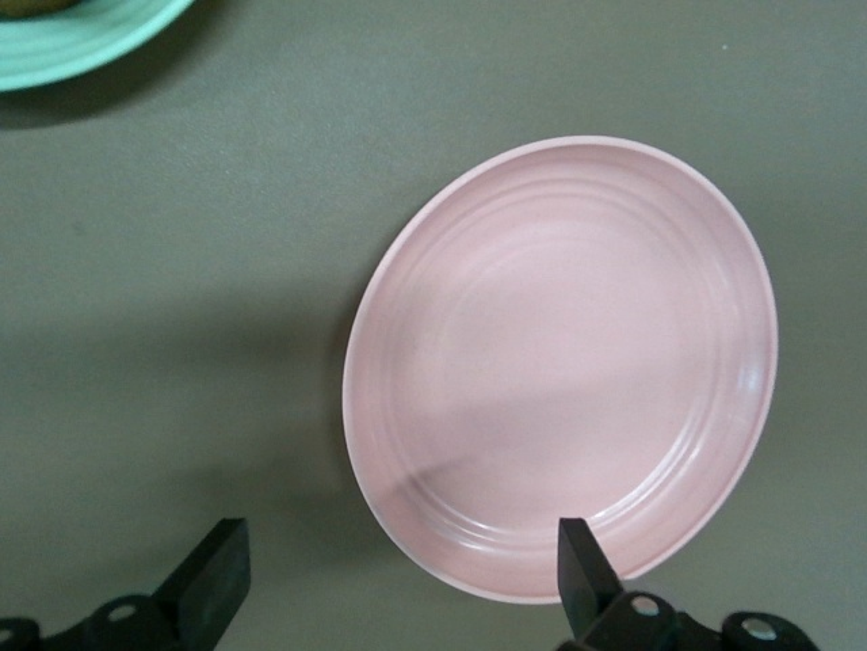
the pink plate width (m): 0.196
